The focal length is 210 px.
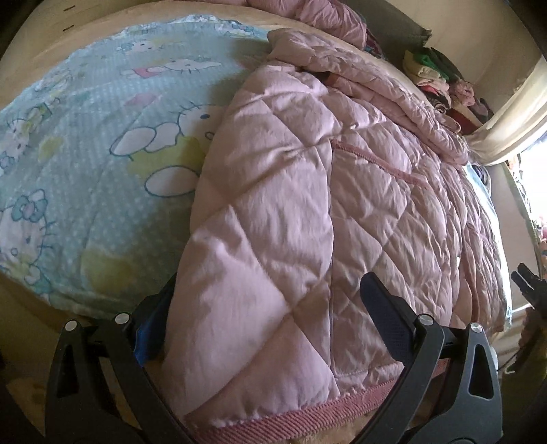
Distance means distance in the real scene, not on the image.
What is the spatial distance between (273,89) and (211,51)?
0.669ft

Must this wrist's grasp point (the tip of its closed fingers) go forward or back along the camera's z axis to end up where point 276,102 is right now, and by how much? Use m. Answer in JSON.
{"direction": "forward", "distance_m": 0.022}

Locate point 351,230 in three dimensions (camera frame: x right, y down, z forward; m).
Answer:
(0.048, 0.008, 0.123)

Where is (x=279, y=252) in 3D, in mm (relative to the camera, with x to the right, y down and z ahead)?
(3, 17, 100)

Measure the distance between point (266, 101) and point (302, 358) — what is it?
0.564 feet

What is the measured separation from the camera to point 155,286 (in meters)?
0.094

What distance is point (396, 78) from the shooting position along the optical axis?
2.777 feet

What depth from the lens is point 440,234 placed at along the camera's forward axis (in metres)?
0.152

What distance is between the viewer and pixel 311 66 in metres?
0.228

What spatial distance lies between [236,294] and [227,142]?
0.090 meters

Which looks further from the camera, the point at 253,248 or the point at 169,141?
the point at 169,141

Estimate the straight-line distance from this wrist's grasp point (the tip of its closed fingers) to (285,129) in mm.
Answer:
97

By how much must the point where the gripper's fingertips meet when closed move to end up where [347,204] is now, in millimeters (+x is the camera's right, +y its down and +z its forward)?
(48, -44, 1)

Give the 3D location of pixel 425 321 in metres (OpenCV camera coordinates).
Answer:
(0.062, 0.042, 0.061)

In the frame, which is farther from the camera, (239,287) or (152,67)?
(152,67)

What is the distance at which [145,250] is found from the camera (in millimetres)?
100

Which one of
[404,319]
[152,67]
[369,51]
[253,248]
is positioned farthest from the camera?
[369,51]

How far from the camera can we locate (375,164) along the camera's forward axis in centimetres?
15.3

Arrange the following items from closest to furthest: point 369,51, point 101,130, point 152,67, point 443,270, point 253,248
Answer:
point 253,248 < point 101,130 < point 443,270 < point 152,67 < point 369,51

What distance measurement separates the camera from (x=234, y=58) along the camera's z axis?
0.820 feet

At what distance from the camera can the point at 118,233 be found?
0.098 metres

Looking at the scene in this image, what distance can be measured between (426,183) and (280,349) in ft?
0.683

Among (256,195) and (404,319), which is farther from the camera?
(256,195)

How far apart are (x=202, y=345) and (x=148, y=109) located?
0.599 ft

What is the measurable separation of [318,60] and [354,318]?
11.46 inches

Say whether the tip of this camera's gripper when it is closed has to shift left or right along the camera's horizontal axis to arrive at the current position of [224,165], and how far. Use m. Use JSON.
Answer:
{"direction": "left", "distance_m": 0.028}

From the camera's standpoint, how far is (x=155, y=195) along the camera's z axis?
11.5 centimetres
